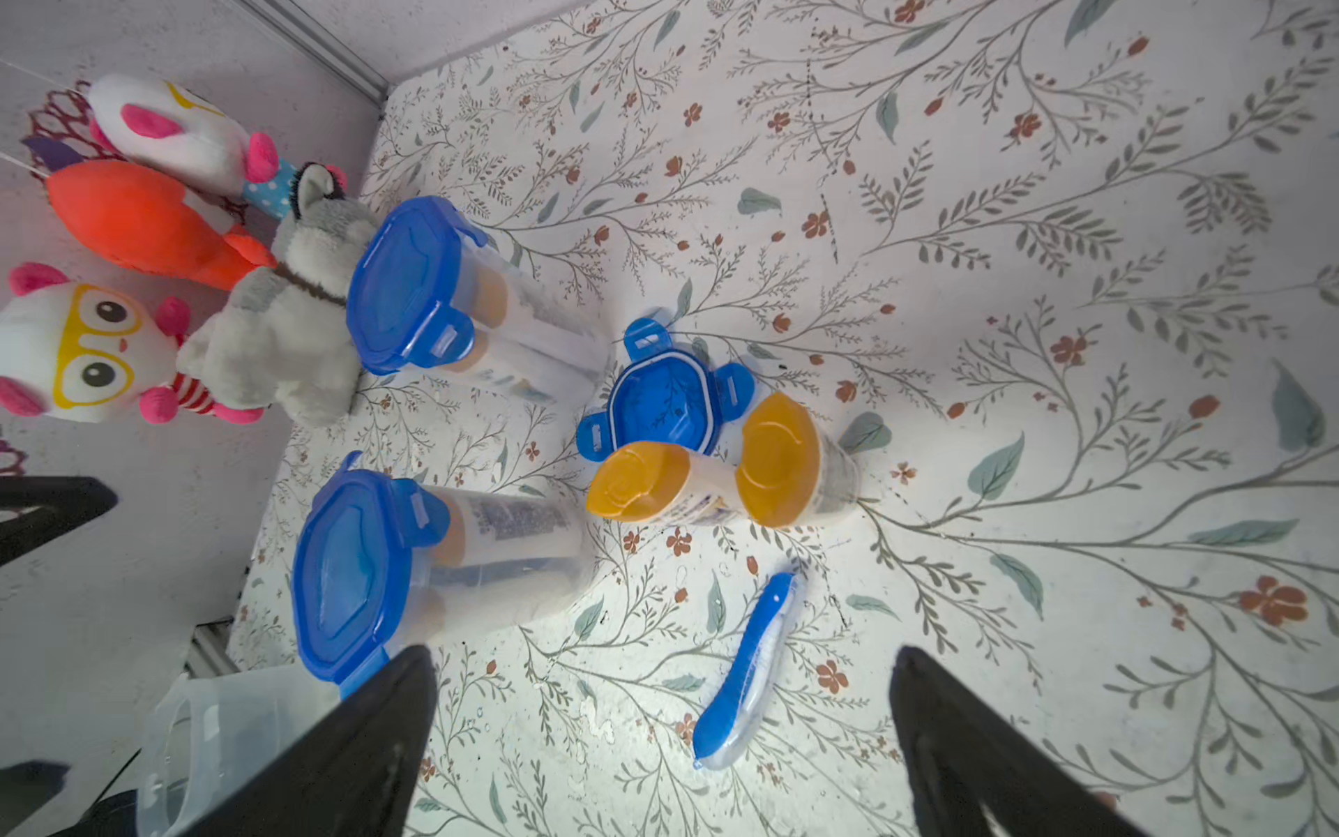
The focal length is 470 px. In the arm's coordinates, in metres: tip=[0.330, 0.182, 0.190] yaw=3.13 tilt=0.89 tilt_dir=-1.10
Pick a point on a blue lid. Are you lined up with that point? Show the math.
Blue lid: at (374, 515)
Spot straight below the gripper: (836, 608)
Error right in the image ≈ -0.164 m
Error up in the image ≈ 0.038 m
Image right, in the arm's axes = (cos(yaw), sin(yaw)) = (cos(3.13), sin(3.13)) = (-1.000, 0.012)
Image up, in the arm's axes = (-sin(yaw), cos(yaw)) = (-0.012, -1.000)
Move = error right · image right + error up · image up = -0.164 · (-1.000, 0.012) + 0.038 · (-0.012, -1.000) = (0.164, -0.040) m
New position = tip + move = (0.330, 0.182) + (0.164, -0.040) = (0.494, 0.142) m
Distance to move = √(0.164² + (-0.040)²) = 0.169 m
Lined up (within 0.02 m)? 0.169 ≥ 0.02, so no
